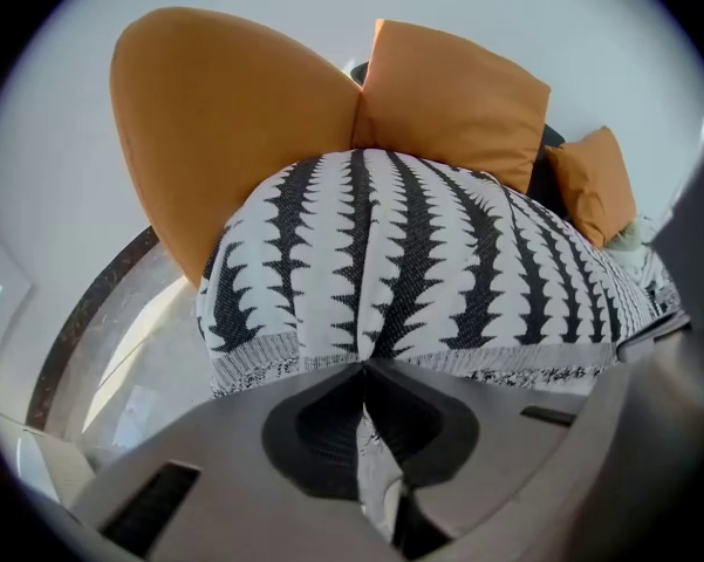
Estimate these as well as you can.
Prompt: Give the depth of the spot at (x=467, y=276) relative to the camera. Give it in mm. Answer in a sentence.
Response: The distance from the camera to the spot at (x=467, y=276) comes out to 124 mm.

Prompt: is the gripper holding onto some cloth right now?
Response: Yes, a bit of cloth looks pinched between the gripper's fingers.

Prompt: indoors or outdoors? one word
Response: Indoors

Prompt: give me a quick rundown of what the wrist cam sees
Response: A fisheye view over the gripper shows a white cloth with jagged black stripes and a fringed edge, spread over something wide. Behind it are several tan-orange cushions or padded shapes against a pale wall. On the left there's a shiny floor with a streak of sunlight and a dark strip along the wall.

